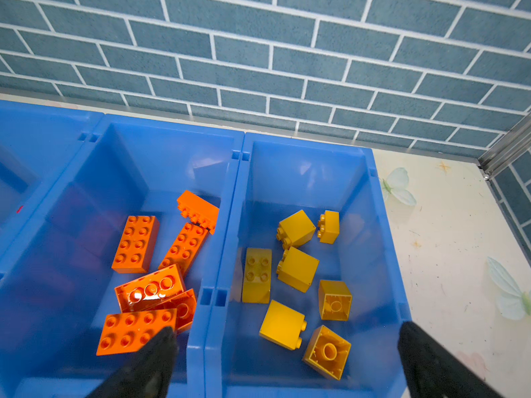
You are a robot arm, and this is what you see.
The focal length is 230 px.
fingers closest to the orange brick at (134,252) or the yellow brick at (283,325): the yellow brick
